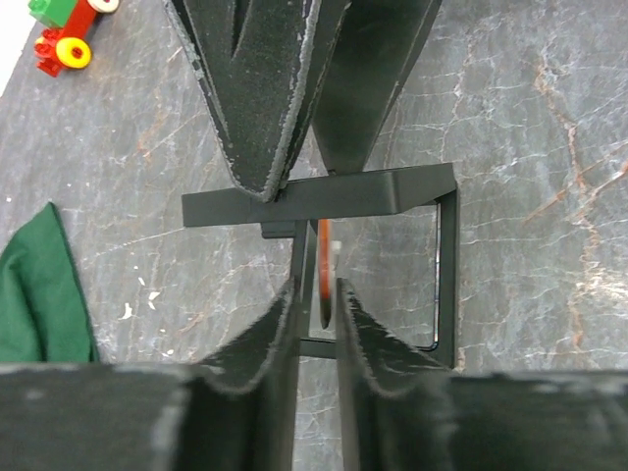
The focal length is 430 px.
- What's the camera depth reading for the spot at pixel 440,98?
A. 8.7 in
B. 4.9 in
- A.
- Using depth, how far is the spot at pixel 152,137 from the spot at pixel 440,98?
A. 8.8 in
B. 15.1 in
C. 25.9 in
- A.
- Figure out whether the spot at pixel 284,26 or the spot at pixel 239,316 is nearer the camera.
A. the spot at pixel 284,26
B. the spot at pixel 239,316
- A.
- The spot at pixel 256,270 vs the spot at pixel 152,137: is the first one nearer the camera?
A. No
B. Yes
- B.
